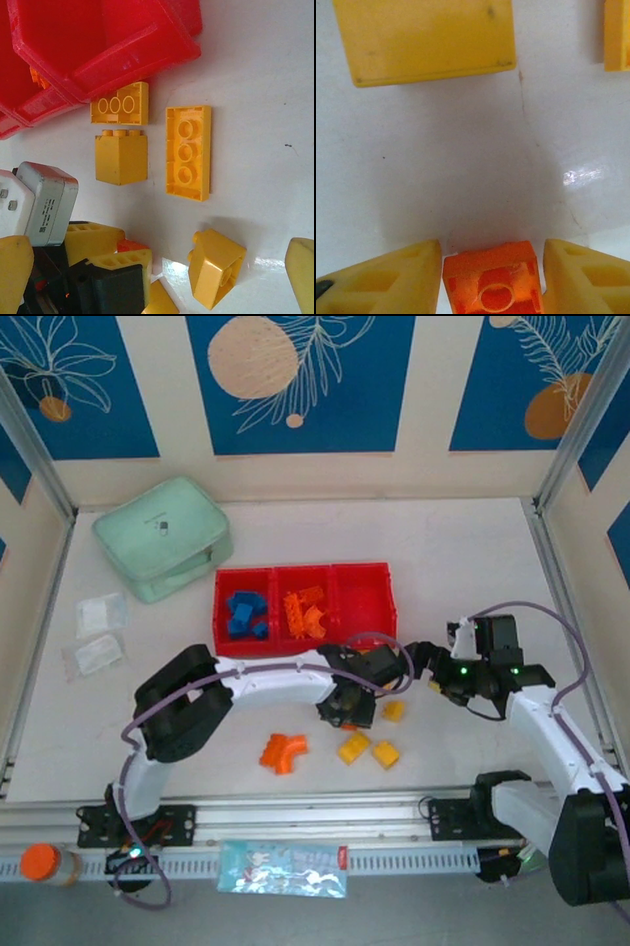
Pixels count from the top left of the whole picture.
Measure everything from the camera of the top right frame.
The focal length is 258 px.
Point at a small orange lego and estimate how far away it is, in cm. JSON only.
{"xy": [493, 282], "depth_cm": 8.8}
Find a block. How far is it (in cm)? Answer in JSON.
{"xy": [429, 39], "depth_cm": 4.7}
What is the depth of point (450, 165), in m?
0.09
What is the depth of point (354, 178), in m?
0.09
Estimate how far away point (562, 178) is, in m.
0.09
